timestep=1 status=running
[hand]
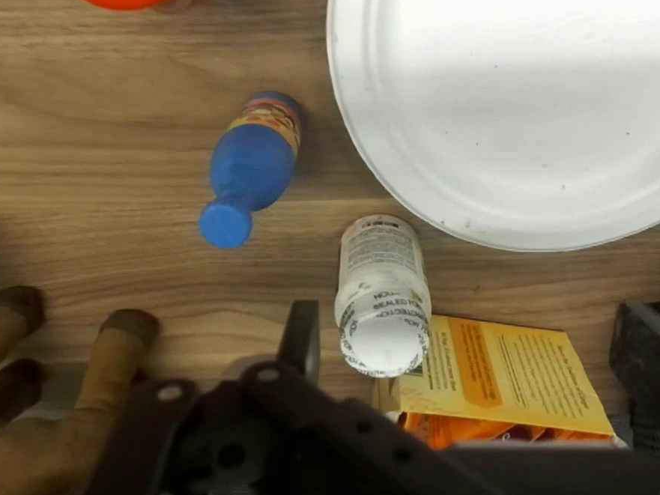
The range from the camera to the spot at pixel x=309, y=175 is 11.5 inches.
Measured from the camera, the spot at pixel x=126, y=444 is 3.8 inches away.
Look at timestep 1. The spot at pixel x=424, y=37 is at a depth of 9.9 inches.
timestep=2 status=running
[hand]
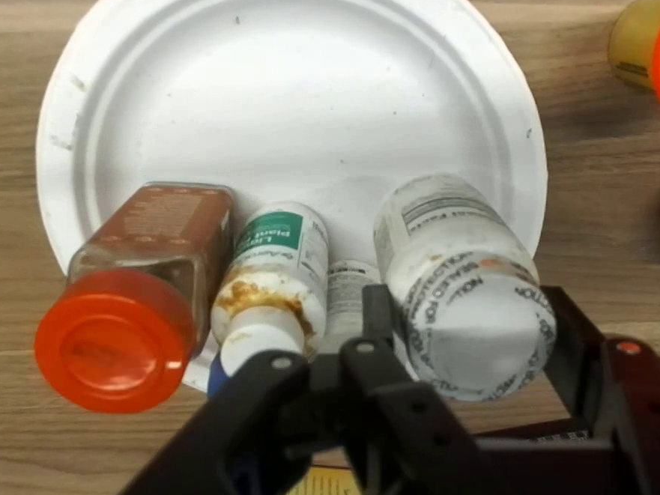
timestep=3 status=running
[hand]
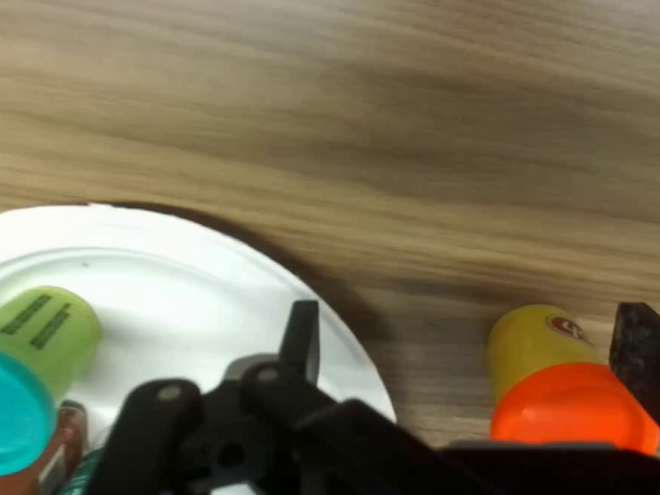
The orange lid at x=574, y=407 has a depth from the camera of 6.4 inches.
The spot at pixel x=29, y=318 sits 8.0 inches from the camera.
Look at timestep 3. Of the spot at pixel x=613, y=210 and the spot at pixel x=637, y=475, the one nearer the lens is the spot at pixel x=637, y=475.
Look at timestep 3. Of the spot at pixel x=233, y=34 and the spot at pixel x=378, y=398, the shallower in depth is the spot at pixel x=233, y=34.
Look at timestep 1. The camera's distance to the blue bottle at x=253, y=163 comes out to 8.0 inches.
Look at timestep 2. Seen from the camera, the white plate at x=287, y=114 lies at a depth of 9.6 inches.
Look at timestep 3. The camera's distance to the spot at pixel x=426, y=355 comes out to 8.9 inches.
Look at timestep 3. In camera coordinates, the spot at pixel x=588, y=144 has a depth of 7.2 inches.
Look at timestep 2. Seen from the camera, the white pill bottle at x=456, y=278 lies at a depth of 5.5 inches.
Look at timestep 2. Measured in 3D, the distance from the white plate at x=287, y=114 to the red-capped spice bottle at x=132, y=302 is 4.6 inches.
